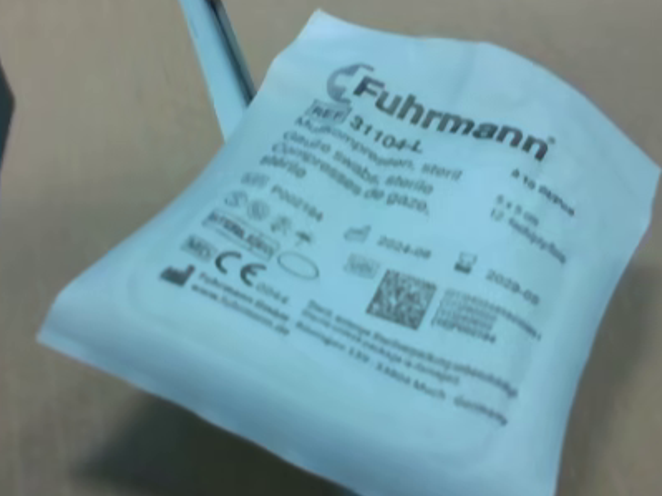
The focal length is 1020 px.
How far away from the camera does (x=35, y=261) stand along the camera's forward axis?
0.613 ft

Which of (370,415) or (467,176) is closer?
(370,415)

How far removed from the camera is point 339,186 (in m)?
0.164

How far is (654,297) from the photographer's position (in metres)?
0.193

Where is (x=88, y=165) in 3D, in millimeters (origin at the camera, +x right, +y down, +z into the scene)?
(-48, -17, 204)

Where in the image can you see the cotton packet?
(362, 276)

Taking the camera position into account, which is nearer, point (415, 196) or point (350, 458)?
point (350, 458)

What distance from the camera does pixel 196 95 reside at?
0.722ft

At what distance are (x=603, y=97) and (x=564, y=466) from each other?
0.315 ft

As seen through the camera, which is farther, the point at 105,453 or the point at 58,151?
the point at 58,151

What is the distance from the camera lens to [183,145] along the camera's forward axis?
0.210 meters

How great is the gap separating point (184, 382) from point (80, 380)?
0.037 m

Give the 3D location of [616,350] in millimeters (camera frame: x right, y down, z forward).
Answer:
(51, 18, 184)

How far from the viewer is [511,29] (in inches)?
9.61

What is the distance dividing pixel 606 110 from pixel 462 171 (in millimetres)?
75

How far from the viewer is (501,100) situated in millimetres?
175

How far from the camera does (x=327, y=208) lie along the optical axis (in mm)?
161

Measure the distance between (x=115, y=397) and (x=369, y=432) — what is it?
0.174 feet
